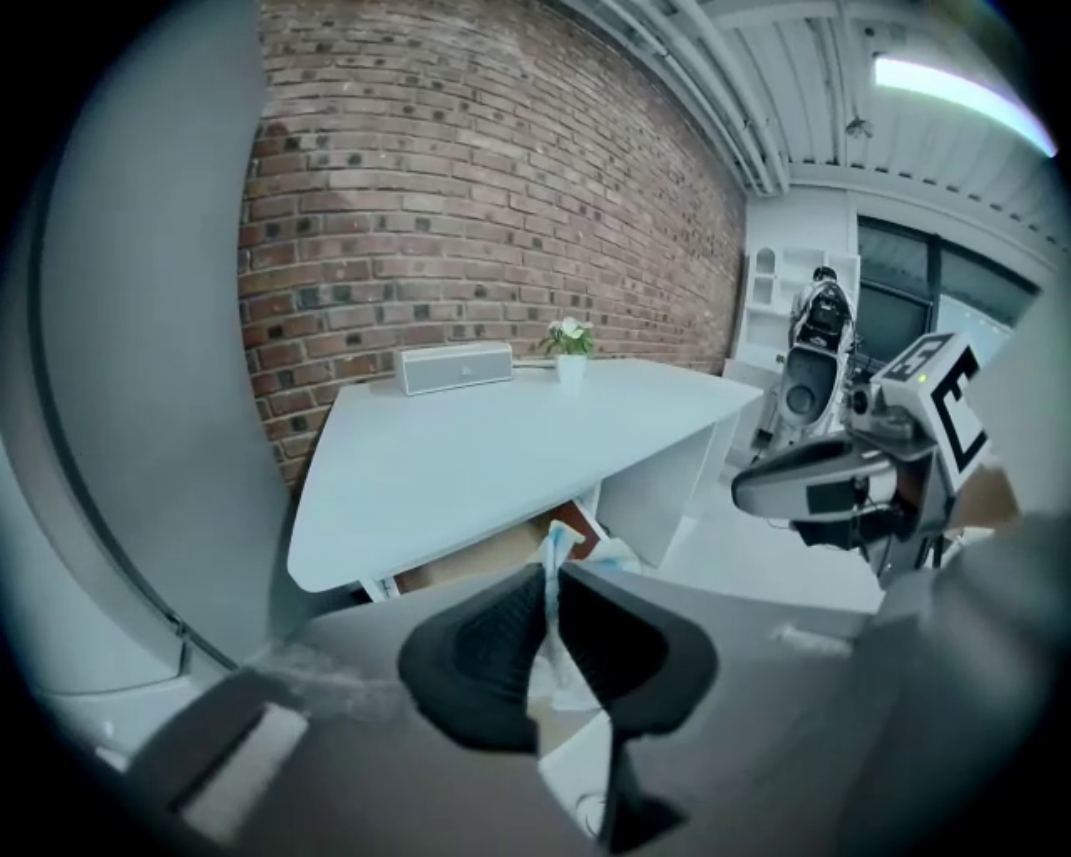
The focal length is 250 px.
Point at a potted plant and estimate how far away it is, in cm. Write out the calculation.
Position in the image: (571, 340)
Edge pixels: (557, 371), (575, 321)
Size in the image = √((575 - 557)² + (371 - 321)²) = 53 px
Real size ≈ 12.0 cm
Depth = focal length · real size / size in the image = 250 · 12.0 / 53 = 56.6 cm
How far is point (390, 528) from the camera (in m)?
0.167
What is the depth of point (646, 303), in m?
1.125
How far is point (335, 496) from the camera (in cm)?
18.9
